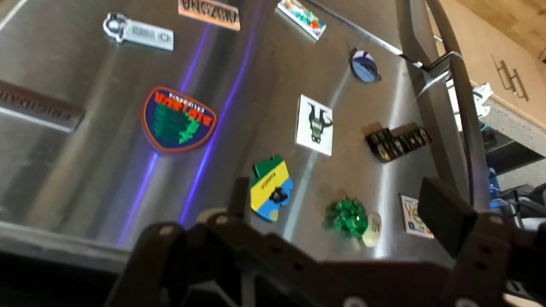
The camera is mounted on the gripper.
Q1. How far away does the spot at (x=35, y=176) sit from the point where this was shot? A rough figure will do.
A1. 25 cm

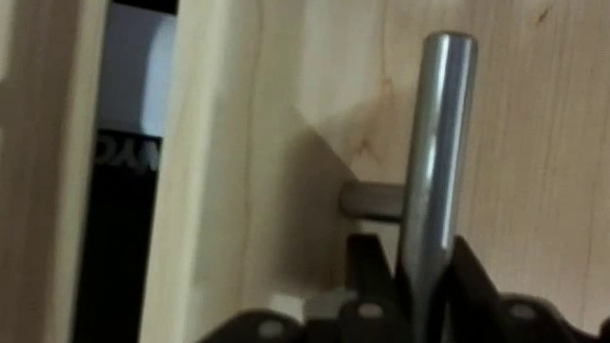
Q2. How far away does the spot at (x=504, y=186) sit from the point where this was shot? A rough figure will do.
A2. 23 cm

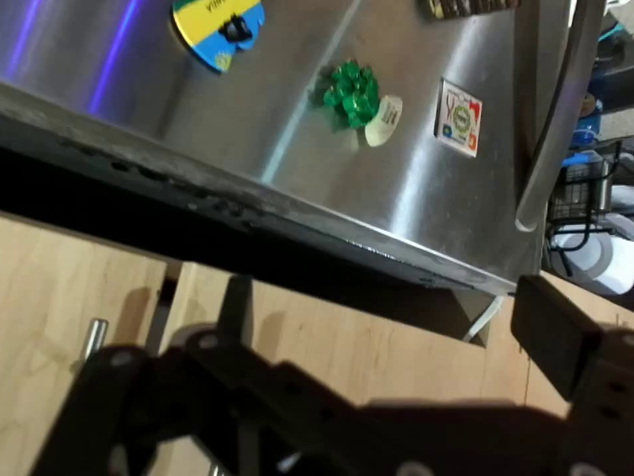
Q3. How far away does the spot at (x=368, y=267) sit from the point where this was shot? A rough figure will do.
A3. 54 cm

